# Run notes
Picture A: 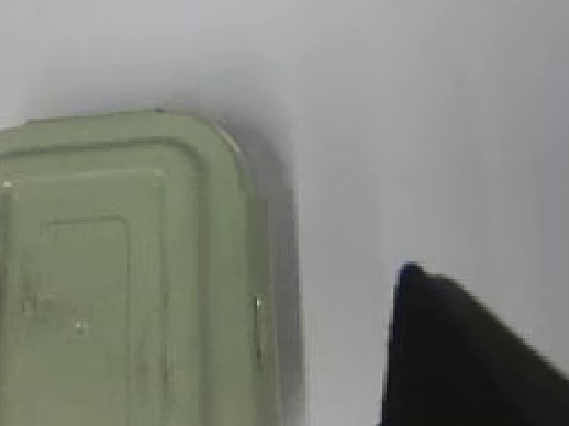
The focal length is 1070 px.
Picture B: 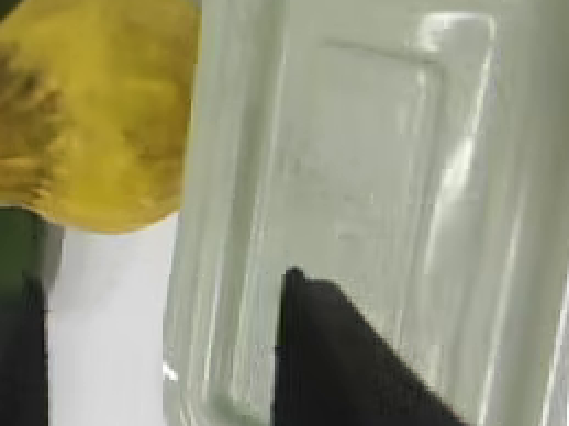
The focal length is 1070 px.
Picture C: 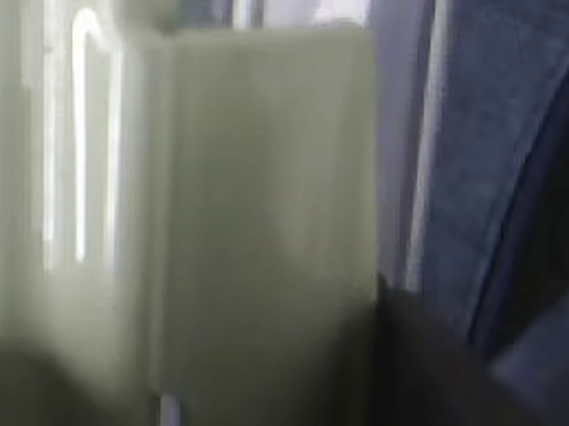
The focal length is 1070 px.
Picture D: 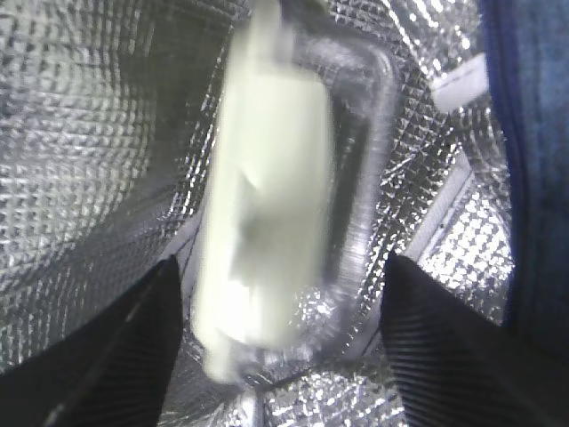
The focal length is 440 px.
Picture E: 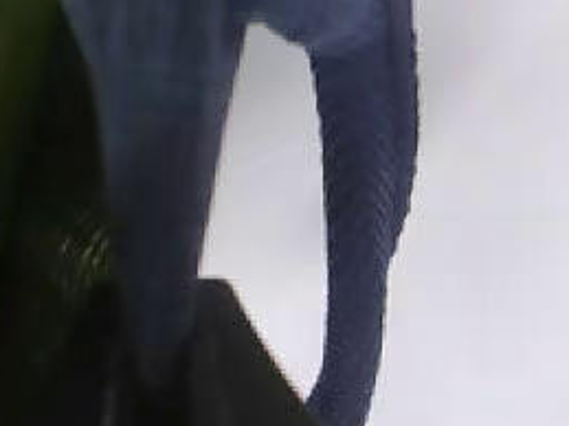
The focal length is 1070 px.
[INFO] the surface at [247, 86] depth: 293 mm.
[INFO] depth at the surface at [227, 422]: 89 mm.
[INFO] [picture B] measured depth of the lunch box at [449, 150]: 189 mm.
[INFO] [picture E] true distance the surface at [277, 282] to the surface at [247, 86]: 54 mm.
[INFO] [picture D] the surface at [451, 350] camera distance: 80 mm.
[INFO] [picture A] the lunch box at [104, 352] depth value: 320 mm.
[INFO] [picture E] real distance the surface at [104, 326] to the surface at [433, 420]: 222 mm.
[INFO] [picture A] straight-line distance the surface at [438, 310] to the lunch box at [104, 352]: 222 mm.
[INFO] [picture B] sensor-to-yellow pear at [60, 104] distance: 265 mm.
